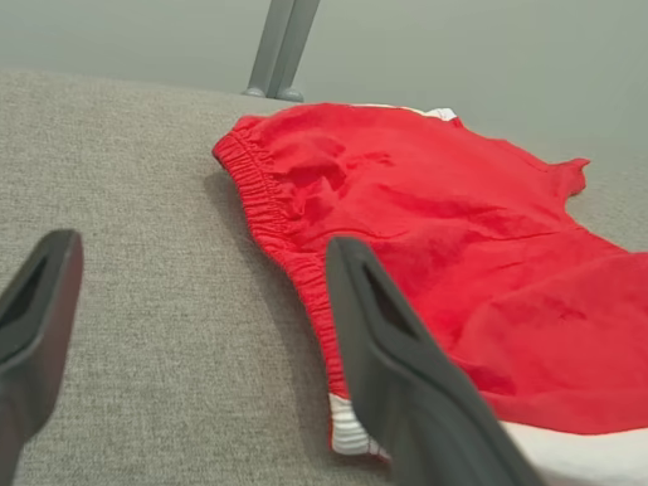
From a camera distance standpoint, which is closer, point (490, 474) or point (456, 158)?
point (490, 474)

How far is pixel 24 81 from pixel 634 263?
0.388 meters

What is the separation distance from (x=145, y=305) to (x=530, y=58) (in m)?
0.828

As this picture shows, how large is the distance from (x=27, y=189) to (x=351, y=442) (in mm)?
190

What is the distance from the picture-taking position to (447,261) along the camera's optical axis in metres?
0.334

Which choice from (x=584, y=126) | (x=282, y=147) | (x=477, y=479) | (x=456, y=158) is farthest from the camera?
(x=584, y=126)

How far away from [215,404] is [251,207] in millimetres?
103

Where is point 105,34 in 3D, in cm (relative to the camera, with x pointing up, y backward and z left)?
(24.9, -68.6, 25.6)

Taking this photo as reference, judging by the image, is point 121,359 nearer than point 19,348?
No

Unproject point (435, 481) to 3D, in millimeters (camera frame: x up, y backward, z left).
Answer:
(-26, -71, -12)

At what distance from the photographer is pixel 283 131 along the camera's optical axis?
359mm

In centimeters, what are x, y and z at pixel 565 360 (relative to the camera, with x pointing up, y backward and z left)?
(-5.3, -31.0, -10.7)

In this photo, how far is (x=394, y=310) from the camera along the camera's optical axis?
91 millimetres

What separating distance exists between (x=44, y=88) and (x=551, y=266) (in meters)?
0.325

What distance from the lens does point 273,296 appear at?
0.280 metres

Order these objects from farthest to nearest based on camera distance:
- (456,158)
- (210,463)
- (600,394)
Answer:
(456,158), (600,394), (210,463)

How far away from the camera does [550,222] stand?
407 mm

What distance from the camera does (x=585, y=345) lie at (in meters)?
0.326

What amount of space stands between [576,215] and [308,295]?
0.915 feet

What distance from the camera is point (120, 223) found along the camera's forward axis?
281mm

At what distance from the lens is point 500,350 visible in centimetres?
28.6

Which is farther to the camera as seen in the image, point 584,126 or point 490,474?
point 584,126

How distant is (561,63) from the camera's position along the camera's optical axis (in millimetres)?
960
